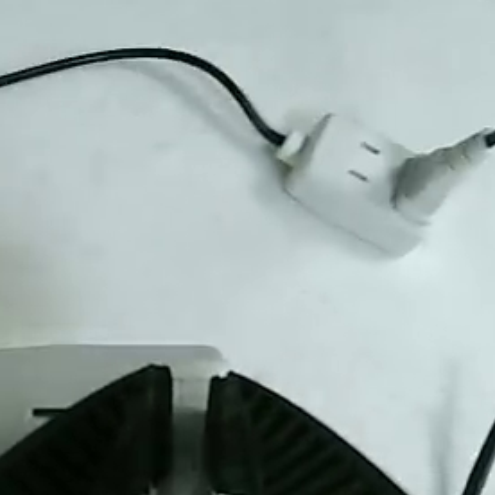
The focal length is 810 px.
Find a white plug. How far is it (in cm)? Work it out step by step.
Location: (379, 191)
Edge pixels: (370, 243), (384, 138)
Size in the image = √((384 − 370)² + (243 − 138)²) = 106 px
True size ≈ 3.5 cm
Depth = focal length × true size / size in the image = 810 × 3.5 / 106 = 26.7 cm
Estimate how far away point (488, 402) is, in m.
0.270
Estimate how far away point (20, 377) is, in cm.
14.1
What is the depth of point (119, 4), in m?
0.287
